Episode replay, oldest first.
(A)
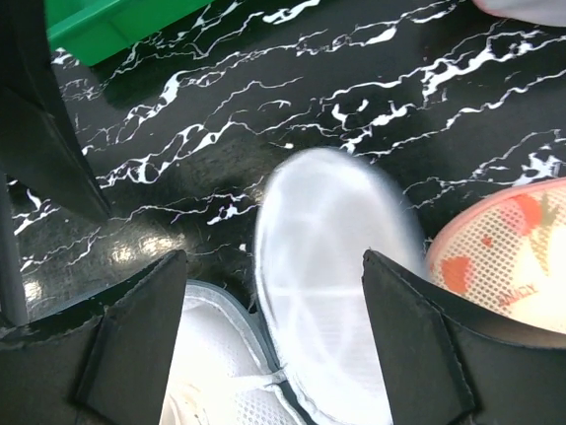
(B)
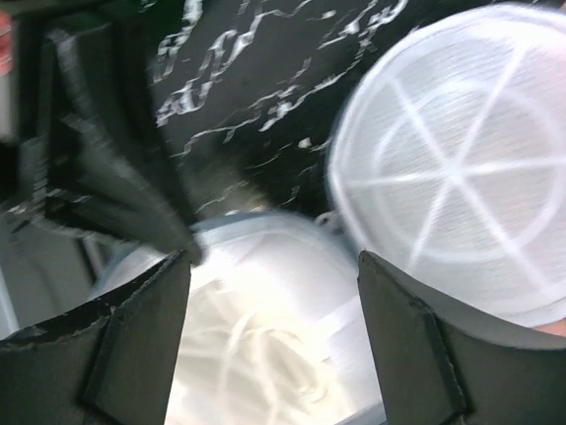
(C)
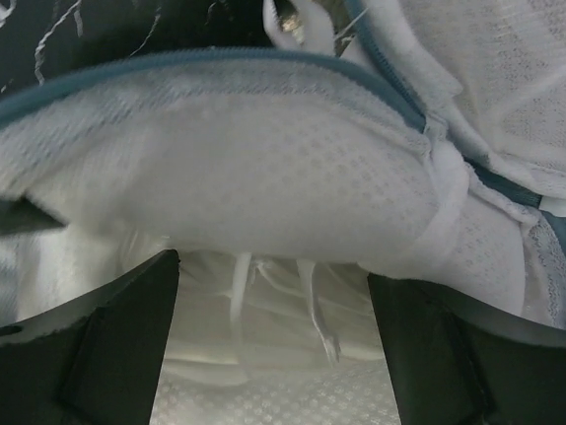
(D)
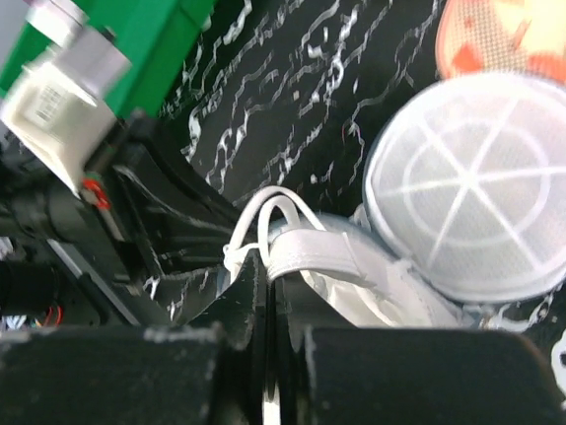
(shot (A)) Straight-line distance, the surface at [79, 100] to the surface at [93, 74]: 1.1 in.
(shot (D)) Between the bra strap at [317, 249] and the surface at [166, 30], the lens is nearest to the bra strap at [317, 249].
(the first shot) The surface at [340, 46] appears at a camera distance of 12.8 in.
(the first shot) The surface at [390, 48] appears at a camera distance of 12.5 in.
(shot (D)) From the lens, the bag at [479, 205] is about 10.2 in away.
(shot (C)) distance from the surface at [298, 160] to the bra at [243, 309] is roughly 3.1 in
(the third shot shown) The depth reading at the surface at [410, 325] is 4.1 in.
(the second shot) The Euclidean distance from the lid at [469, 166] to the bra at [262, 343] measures 6.0 in.
